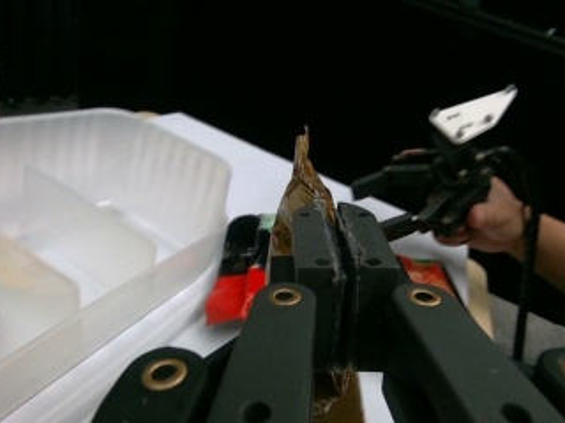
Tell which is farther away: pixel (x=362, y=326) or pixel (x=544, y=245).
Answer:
pixel (x=544, y=245)
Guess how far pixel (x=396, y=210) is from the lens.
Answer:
55.5 centimeters
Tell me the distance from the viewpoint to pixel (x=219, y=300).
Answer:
27.5 centimeters
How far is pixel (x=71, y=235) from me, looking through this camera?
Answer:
27.5 centimeters
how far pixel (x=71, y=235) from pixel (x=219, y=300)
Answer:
11.4 centimeters
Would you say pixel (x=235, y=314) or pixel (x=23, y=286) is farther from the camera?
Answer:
pixel (x=235, y=314)
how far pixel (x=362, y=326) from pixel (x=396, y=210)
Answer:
49.6 centimeters
